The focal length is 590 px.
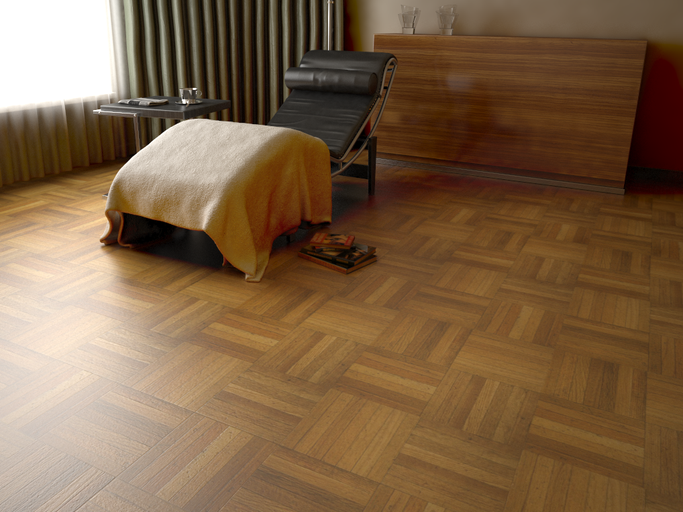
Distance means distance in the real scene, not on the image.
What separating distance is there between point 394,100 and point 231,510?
3.21 metres

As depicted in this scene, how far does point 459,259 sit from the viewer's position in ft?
8.41

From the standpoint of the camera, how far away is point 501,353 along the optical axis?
1859 millimetres

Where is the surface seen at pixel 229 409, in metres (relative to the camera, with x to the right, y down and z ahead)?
(-0.29, 0.40, 1.58)

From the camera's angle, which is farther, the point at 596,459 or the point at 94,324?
the point at 94,324

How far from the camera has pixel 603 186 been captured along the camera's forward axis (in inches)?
141

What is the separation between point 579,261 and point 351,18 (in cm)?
276

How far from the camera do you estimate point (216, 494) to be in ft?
4.32

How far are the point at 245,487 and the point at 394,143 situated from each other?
10.2 ft

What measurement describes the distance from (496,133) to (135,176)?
91.4 inches

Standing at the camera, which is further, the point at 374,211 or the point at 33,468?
the point at 374,211

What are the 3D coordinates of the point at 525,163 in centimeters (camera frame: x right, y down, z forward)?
(118, -59, 374)

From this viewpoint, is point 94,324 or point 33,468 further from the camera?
point 94,324

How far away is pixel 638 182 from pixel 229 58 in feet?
9.55

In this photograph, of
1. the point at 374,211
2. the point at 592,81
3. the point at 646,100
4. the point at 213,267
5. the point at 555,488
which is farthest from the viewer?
the point at 646,100

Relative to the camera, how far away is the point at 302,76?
3412mm

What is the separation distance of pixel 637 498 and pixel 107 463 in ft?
3.84

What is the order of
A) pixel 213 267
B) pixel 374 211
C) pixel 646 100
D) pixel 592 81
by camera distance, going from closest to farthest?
pixel 213 267, pixel 374 211, pixel 592 81, pixel 646 100

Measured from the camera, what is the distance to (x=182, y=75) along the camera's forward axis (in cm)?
398

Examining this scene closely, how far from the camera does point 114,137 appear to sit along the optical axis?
4047mm

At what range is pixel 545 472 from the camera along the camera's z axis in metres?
1.39

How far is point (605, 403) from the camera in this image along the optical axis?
163cm

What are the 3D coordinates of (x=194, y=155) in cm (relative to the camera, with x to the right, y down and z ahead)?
(-62, -42, 246)
